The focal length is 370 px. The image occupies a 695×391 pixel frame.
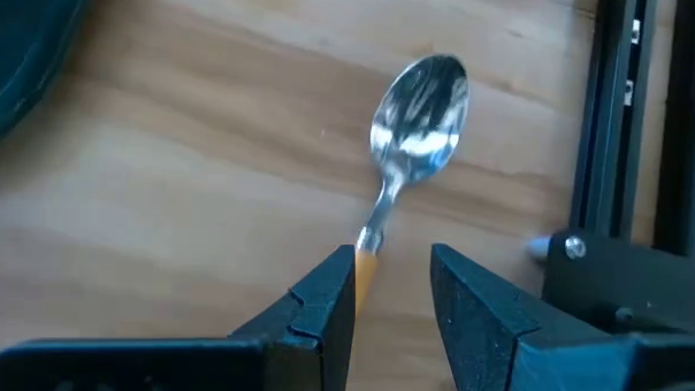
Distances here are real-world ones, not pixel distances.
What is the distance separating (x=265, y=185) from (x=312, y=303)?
0.110 metres

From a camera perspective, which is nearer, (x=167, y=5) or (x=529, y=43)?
(x=167, y=5)

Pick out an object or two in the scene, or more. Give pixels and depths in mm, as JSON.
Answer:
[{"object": "wooden handle", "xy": [367, 261], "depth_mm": 172}, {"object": "black frame rail", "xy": [638, 114], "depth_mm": 194}, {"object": "spoon", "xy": [415, 114], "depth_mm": 173}]

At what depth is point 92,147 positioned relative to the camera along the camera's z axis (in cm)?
16.2

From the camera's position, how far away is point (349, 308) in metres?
0.084

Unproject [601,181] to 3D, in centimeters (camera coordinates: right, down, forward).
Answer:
(13.1, -0.7, 18.7)

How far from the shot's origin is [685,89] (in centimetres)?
20.4

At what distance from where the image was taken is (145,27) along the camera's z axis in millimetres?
172

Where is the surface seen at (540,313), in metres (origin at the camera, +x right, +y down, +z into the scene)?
(0.034, 0.021, 0.065)

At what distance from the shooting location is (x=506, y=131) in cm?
19.8

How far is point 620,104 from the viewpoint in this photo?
0.634ft

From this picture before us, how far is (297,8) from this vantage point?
185 mm

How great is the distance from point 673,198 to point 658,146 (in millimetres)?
30

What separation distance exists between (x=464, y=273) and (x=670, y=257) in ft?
0.528

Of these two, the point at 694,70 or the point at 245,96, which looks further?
the point at 694,70

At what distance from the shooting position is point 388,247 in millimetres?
179

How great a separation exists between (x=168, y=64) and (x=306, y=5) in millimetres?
72
